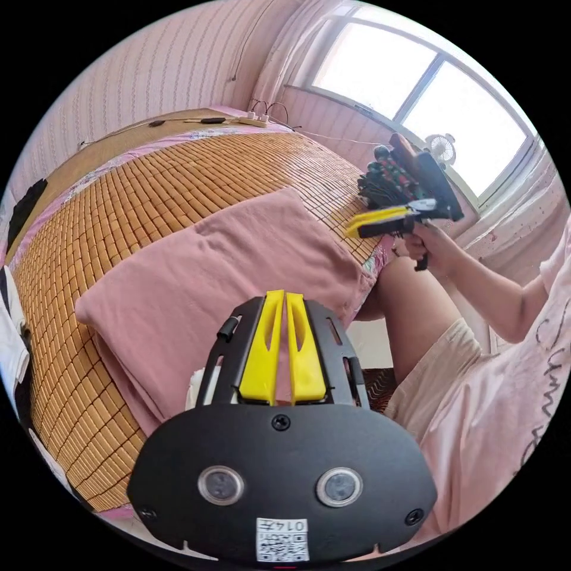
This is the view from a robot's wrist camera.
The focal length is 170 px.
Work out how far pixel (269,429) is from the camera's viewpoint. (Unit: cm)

4.3 cm

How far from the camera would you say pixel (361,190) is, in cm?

53.5 cm

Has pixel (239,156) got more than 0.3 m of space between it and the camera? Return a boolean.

true

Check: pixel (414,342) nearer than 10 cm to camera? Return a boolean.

false

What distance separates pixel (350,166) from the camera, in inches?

30.0 in

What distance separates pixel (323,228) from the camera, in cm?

32.3 cm

